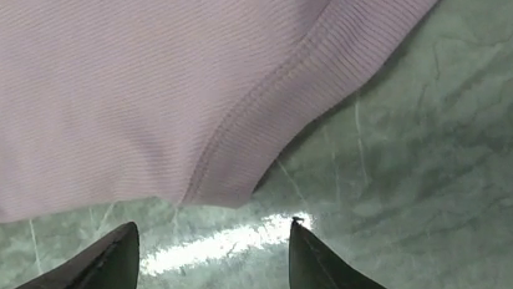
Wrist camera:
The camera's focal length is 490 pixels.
The approach-axis offset between the TCP and the ribbed pink cloth at pixel column 57, row 45 is 8 cm.
The left/right displacement of the ribbed pink cloth at pixel column 57, row 45 relative to the tool tip is 6 cm to the left.
